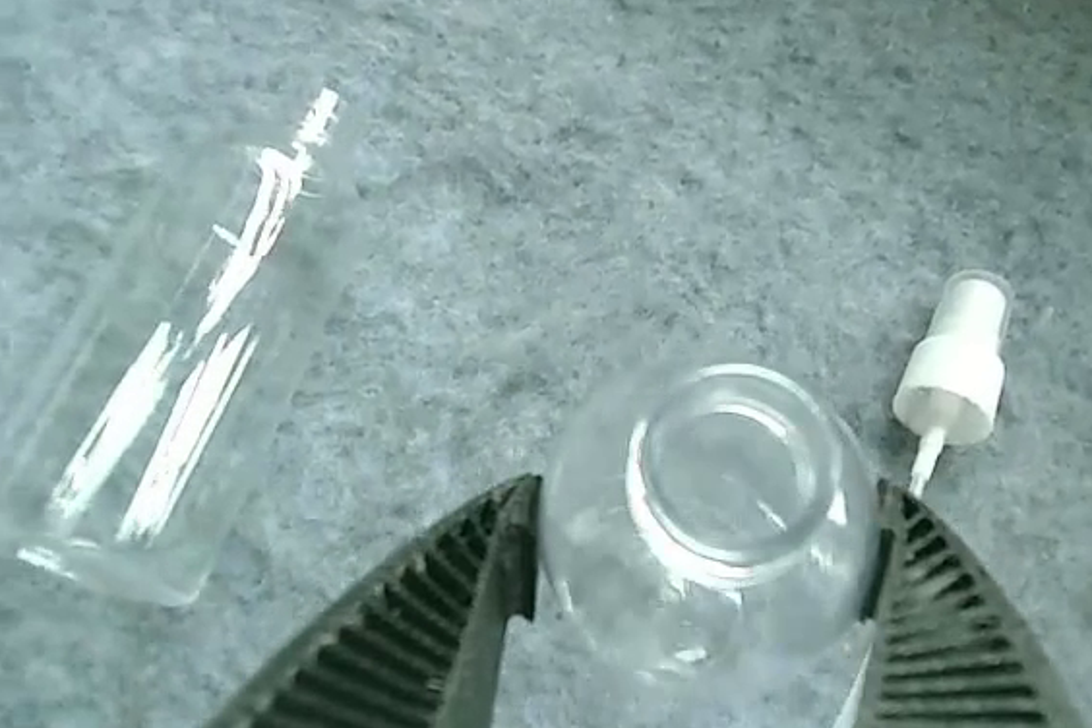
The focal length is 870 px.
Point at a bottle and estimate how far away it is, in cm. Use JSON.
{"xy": [126, 467], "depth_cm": 17.8}
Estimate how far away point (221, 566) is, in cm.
17.3
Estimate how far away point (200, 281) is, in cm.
20.0
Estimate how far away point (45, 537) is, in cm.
16.9
